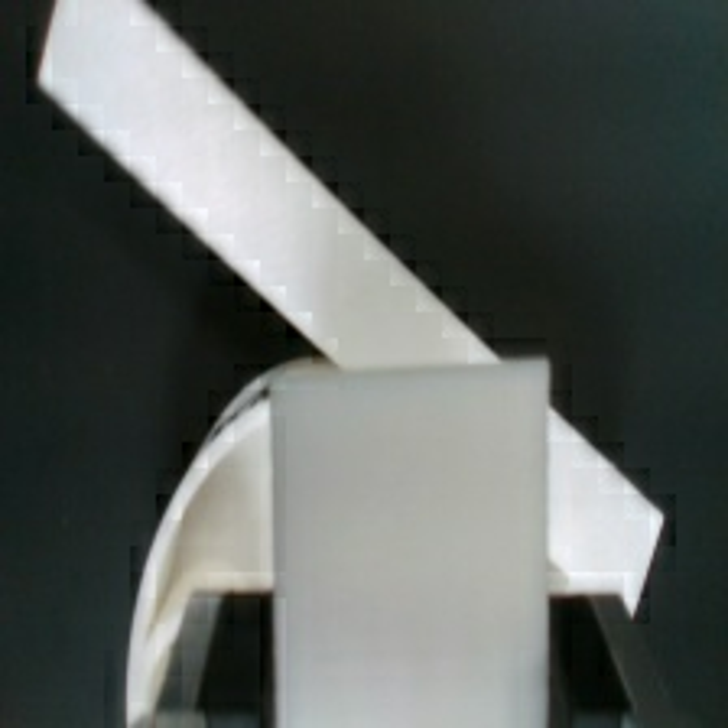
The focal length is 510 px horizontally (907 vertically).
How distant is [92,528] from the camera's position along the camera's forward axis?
0.163m

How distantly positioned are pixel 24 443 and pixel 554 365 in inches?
6.58

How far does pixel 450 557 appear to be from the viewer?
0.250 ft

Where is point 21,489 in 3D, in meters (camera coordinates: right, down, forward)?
(-0.109, 0.023, 0.161)

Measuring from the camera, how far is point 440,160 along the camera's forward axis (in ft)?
0.519

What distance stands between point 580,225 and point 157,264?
0.430 feet

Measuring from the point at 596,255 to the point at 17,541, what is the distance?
190mm

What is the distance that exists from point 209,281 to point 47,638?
85 mm

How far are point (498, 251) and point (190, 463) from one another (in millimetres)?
105

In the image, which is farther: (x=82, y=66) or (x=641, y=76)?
(x=641, y=76)

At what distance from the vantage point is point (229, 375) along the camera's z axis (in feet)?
0.527

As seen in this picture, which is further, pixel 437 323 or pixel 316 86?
pixel 316 86

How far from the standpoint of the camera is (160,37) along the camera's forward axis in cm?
12.0

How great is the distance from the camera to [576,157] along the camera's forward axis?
16.0 cm

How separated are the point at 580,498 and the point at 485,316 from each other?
0.138 ft

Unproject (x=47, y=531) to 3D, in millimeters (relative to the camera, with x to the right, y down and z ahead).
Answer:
(-101, 31, 162)

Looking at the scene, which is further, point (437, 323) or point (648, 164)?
point (648, 164)

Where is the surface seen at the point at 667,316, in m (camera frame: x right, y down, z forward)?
(0.097, -0.008, 0.167)

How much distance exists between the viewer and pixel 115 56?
0.395ft

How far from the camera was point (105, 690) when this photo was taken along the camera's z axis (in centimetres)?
16.9

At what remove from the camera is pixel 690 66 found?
0.160 m
